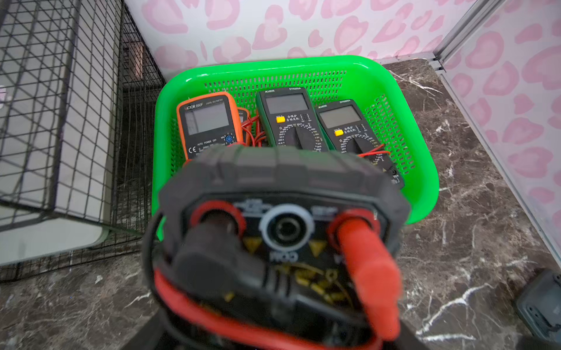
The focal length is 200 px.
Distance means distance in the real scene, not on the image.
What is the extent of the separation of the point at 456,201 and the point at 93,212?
530 mm

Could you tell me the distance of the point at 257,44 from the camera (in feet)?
1.211

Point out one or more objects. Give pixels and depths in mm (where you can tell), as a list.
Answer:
- black multimeter (282, 187)
- green basket (303, 67): 319 mm

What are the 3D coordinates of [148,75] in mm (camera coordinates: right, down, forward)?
(-224, -166, 353)

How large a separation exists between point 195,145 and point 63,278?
0.891 ft

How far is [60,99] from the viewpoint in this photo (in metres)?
0.140

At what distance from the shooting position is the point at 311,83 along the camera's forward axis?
0.345 meters

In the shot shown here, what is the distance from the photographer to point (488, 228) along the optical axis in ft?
1.159

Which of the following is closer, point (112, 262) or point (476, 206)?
point (112, 262)

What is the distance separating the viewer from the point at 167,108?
278 millimetres

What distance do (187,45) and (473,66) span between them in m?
0.651

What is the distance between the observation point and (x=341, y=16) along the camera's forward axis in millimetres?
366

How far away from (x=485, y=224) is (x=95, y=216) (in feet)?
1.861

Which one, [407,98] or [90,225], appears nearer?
[90,225]

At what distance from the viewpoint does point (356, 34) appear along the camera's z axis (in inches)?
15.97

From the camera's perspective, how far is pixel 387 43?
0.447 meters

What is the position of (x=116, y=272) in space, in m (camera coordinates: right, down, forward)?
(-0.234, 0.136, 0.291)

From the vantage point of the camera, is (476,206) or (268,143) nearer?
(268,143)
